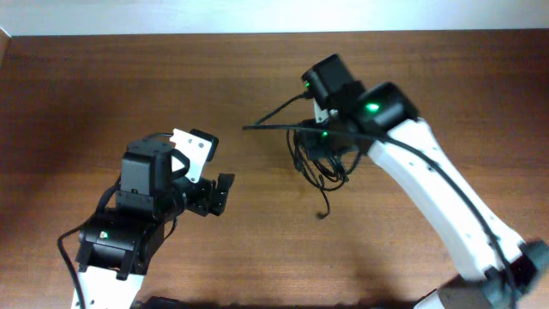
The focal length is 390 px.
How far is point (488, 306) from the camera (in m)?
0.395
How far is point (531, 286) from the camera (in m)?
0.442
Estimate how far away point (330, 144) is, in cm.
60.2
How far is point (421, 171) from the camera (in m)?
0.439
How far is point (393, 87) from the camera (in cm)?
47.6
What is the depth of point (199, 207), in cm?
61.7
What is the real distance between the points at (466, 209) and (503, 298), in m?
0.094
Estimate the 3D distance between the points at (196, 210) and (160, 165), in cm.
14.3
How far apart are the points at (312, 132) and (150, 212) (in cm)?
28.2
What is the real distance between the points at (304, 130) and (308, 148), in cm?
3.0
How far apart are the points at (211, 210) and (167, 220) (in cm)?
10.0
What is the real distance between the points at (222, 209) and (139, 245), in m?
0.194
